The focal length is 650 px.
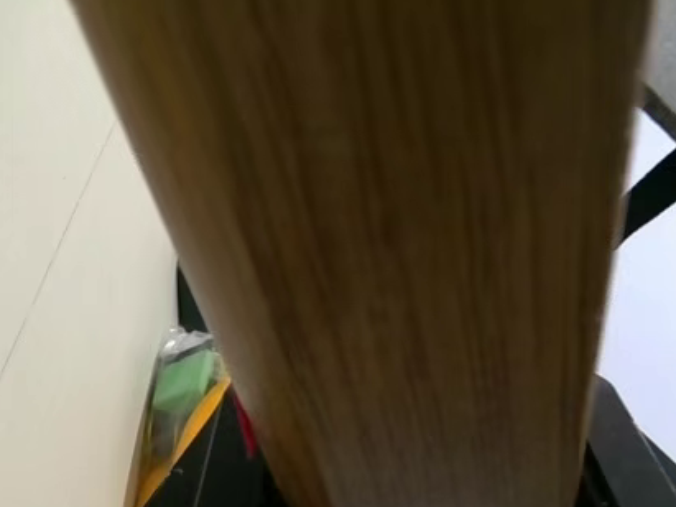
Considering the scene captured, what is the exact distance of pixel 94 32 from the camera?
0.043 meters

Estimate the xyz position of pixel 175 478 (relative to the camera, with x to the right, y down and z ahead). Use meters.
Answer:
(-0.017, 0.023, 0.065)

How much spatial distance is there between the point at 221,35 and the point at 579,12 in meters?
0.022

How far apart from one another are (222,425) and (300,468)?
0.59 inches

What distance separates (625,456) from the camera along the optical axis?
6.3 centimetres

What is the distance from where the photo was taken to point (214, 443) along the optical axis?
0.067 metres

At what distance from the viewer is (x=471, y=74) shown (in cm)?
4.1

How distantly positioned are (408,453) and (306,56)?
0.033m

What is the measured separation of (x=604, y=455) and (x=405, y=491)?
21mm

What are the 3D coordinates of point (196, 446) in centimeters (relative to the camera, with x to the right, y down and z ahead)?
(-1.5, 2.1, 6.8)

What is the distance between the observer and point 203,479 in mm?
63

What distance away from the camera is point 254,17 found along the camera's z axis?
0.039 m

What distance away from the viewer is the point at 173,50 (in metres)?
0.041

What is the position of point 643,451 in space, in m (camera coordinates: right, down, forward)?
(0.032, 0.020, 0.065)

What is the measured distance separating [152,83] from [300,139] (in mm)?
10

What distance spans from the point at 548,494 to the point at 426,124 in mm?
37

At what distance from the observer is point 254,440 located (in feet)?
0.216

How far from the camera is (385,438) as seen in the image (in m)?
0.054
